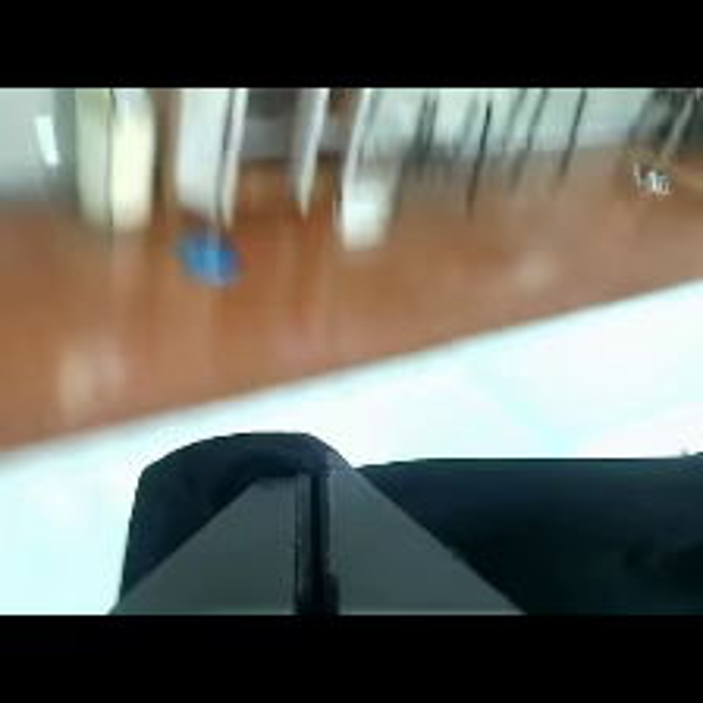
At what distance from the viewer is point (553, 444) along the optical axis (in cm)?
107.1

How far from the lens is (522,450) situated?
1050 mm
